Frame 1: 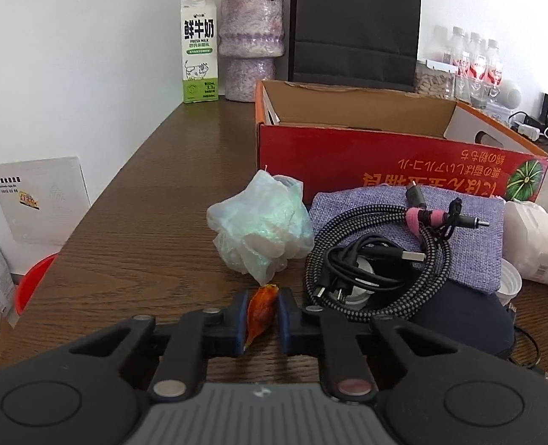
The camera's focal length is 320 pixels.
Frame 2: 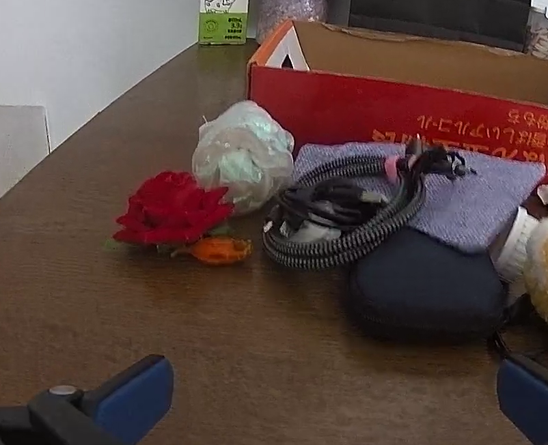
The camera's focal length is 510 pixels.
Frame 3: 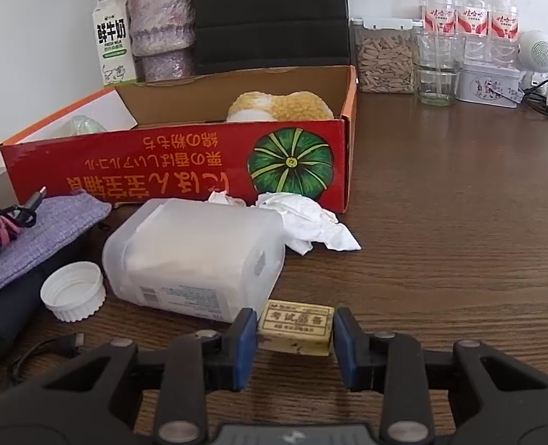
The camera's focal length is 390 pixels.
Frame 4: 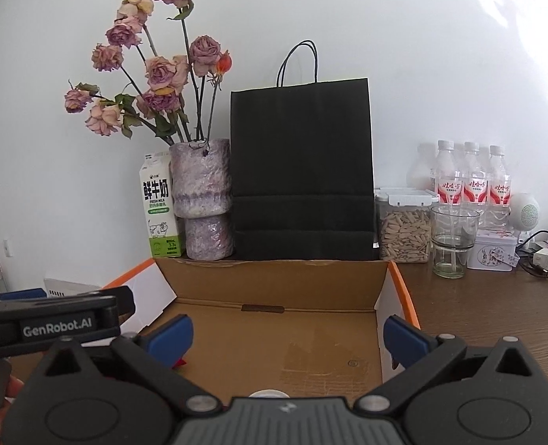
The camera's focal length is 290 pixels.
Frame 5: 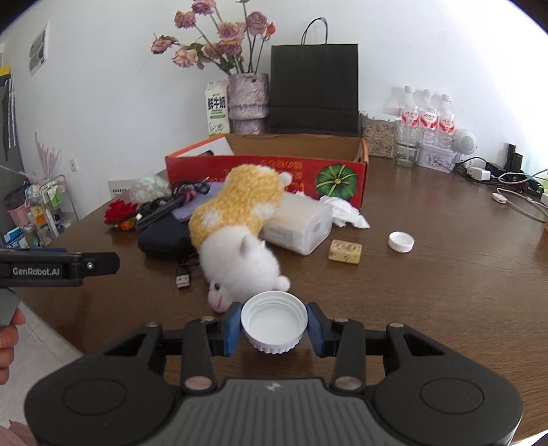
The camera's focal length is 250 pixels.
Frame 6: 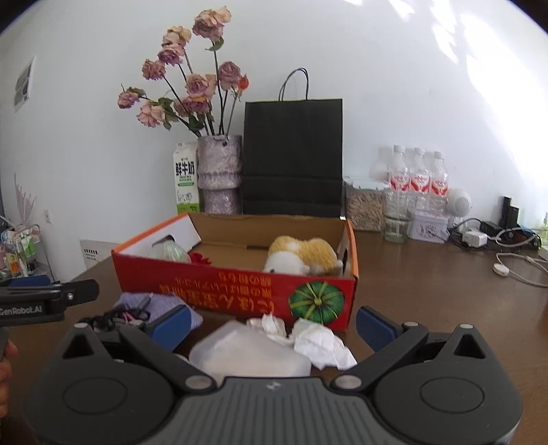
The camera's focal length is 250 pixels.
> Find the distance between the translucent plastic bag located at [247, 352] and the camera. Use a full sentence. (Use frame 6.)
From the lens, the translucent plastic bag located at [247, 352] is about 7.6 inches away.
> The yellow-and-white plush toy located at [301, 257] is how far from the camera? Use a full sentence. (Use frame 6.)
The depth at the yellow-and-white plush toy located at [301, 257] is 14.1 inches.
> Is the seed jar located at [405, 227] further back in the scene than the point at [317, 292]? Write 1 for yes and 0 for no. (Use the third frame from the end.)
1
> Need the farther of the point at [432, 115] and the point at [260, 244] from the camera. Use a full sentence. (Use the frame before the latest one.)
Between the point at [432, 115] and the point at [260, 244], the more distant from the lens is the point at [432, 115].
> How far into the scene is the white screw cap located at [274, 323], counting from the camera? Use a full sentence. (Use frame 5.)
Seen from the camera, the white screw cap located at [274, 323] lies at a depth of 5.0 inches.
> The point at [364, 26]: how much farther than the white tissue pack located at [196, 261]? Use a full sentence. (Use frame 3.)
The point at [364, 26] is more remote from the camera than the white tissue pack located at [196, 261] by 14.1 inches.
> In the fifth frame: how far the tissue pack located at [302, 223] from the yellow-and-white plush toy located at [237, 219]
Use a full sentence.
The tissue pack located at [302, 223] and the yellow-and-white plush toy located at [237, 219] sit about 2.6 inches from each other.
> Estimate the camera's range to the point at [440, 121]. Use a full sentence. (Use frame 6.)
Seen from the camera, the point at [440, 121] lies at a depth of 21.6 inches.
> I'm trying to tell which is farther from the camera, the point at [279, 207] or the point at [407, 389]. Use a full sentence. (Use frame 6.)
Of the point at [279, 207] and the point at [407, 389], the one with the larger depth is the point at [279, 207].
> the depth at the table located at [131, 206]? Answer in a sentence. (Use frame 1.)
The distance between the camera and the table located at [131, 206] comes out to 10.6 inches.
